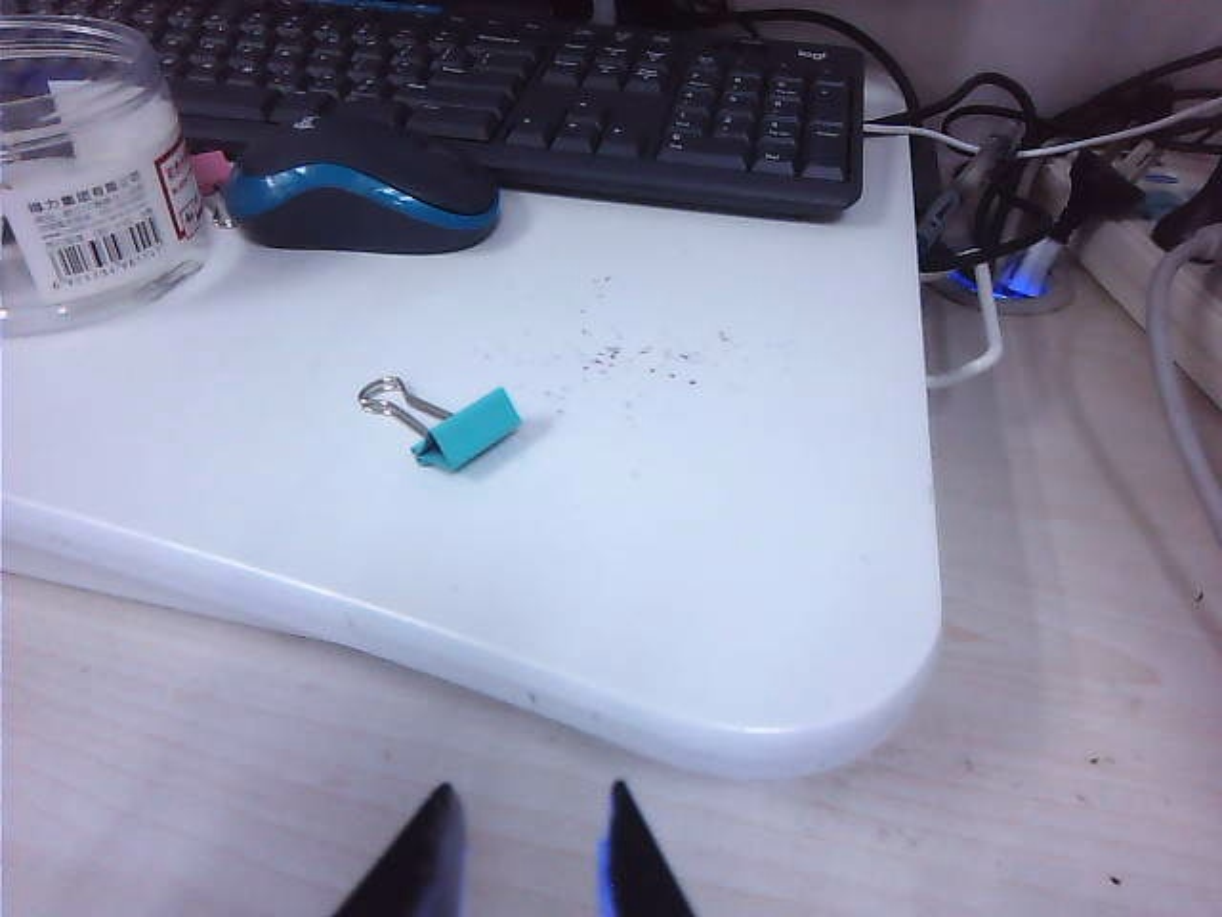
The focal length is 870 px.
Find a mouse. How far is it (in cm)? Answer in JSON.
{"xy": [333, 186], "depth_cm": 29.9}
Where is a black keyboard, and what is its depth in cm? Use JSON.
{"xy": [690, 119], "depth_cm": 37.0}
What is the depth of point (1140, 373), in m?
0.383
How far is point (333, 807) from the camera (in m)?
0.221
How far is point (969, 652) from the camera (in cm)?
26.4
